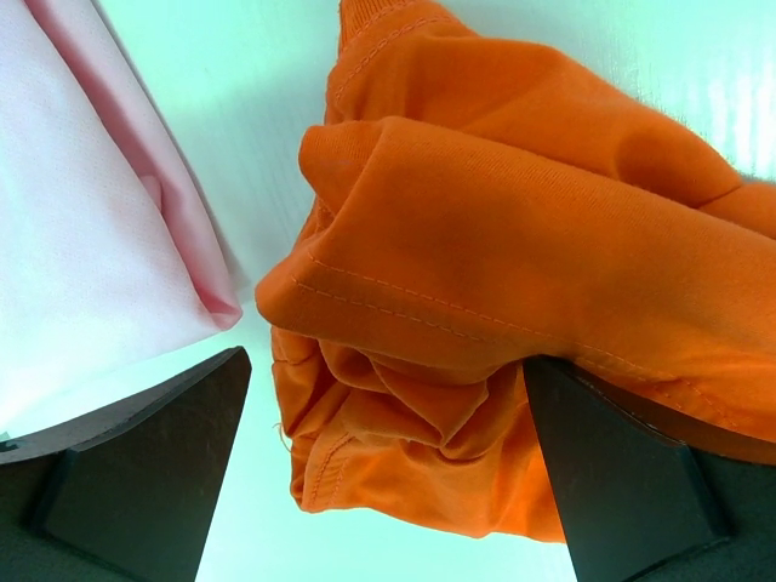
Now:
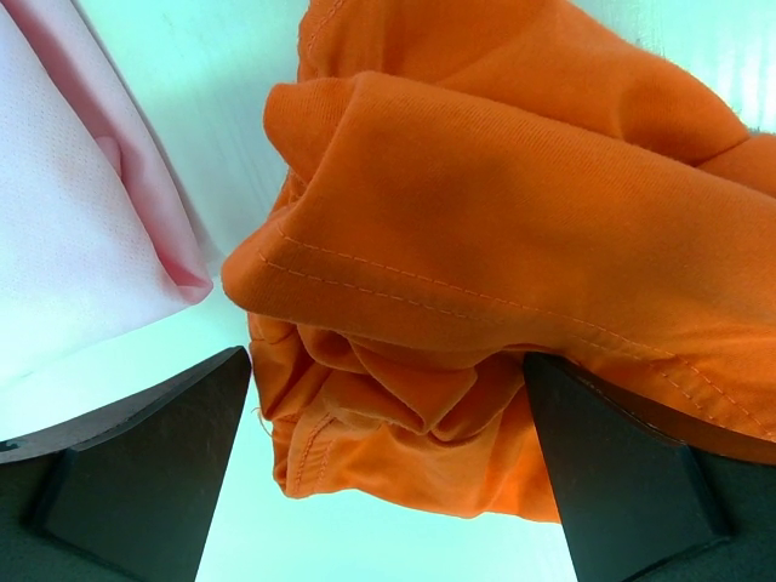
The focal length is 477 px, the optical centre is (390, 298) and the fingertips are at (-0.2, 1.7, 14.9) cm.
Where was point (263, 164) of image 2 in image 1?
[291, 201]
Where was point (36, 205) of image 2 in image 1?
[87, 239]
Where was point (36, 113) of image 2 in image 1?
[91, 157]
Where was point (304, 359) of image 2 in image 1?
[325, 379]
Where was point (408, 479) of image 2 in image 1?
[419, 497]
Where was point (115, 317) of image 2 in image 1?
[152, 340]
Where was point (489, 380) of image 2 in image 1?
[497, 399]
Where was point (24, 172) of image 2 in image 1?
[79, 211]
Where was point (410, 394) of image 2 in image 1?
[427, 410]
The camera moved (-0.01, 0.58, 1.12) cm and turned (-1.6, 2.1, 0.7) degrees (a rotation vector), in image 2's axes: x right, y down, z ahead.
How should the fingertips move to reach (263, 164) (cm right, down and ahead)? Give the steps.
Same point in image 1: (291, 201)
Lens distortion: small
With the camera's turn undone = (291, 201) rotated by (1.6, -2.1, -0.7) degrees = (271, 188)
Shift in y = 188 - 164 = 24 px
Pixels from centre = 188 - 298 = -110 px
Depth = (focal length * move down - pixels from centre * move ahead) / shift = (477 * 0.58 - (-110) * 1.12) / 24 = (276.66 - (-123.2)) / 24 = 399.86 / 24 = 16.7 cm
Right of the camera = (x - centre x) * depth / focal length = (263 - 390) * 16.7 / 477 = -4.4 cm
Down from the camera = (y - centre y) * depth / focal length = (164 - 298) * 16.7 / 477 = -4.7 cm
Offset = (right, down, depth) - fingertips = (-4.4, -4.7, 16.7) - (-0.2, 1.7, 14.9) = (-4.2, -6.4, 1.8) cm
Between the fingers? no
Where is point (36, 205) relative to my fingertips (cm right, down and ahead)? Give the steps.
Same point in image 1: (87, 239)
Lens distortion: small
With the camera's turn undone = (87, 239) rotated by (1.6, -2.1, -0.7) degrees = (60, 228)
Shift in x = 60 - 36 = 24 px
Pixels from centre = 60 - 390 = -330 px
Depth = (focal length * move right - pixels from centre * move ahead) / shift = (477 * (-0.01) - (-330) * 1.12) / 24 = (-4.77 - (-369.6)) / 24 = 364.83 / 24 = 15.2 cm
Right of the camera = (x - centre x) * depth / focal length = (36 - 390) * 15.2 / 477 = -11.3 cm
Down from the camera = (y - centre y) * depth / focal length = (205 - 298) * 15.2 / 477 = -3.0 cm
Offset = (right, down, depth) - fingertips = (-11.3, -3.0, 15.2) - (-0.2, 1.7, 14.9) = (-11.1, -4.7, 0.3) cm
Between the fingers? no
